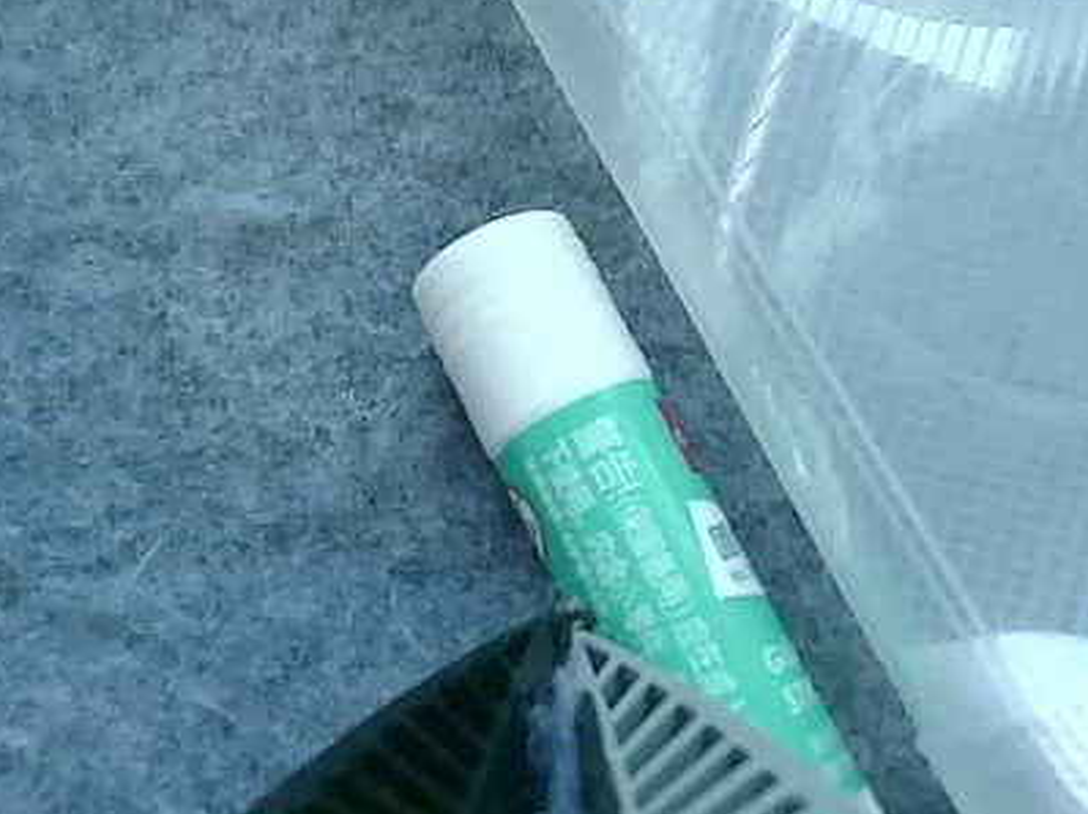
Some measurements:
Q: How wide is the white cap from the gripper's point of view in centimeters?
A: The white cap: about 2 cm.
